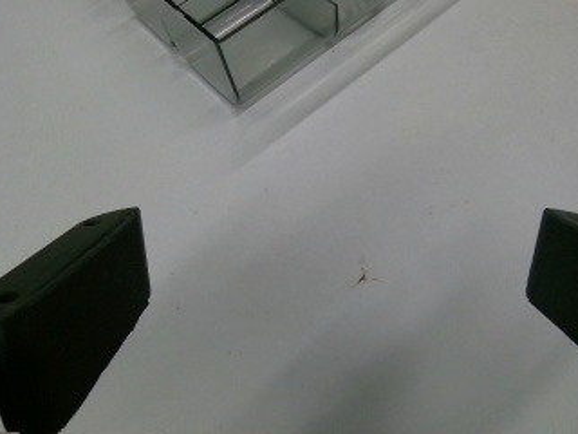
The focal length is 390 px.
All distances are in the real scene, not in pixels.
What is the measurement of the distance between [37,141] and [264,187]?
126 millimetres

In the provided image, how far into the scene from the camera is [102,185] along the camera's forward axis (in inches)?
7.41

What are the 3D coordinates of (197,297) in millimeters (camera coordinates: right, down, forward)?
(-36, 32, 157)

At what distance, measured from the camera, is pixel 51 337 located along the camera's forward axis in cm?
6.5

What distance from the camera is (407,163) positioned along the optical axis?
0.168 meters

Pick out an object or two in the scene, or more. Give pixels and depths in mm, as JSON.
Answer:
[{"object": "box", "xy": [242, 46], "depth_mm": 160}]

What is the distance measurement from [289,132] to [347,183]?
0.127 feet

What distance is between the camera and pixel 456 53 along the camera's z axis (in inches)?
7.45

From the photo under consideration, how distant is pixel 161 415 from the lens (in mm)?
140

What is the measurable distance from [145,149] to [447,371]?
0.163 meters

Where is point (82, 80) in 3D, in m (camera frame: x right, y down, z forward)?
(-0.114, -0.076, 0.222)

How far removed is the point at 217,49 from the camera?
0.154m

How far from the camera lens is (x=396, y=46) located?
19.7 cm

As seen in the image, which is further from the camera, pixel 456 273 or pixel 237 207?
pixel 237 207

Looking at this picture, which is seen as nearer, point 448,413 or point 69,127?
point 448,413

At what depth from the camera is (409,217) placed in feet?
0.515

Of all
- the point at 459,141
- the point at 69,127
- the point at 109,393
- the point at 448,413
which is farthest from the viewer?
the point at 69,127

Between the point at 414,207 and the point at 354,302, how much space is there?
0.047 m
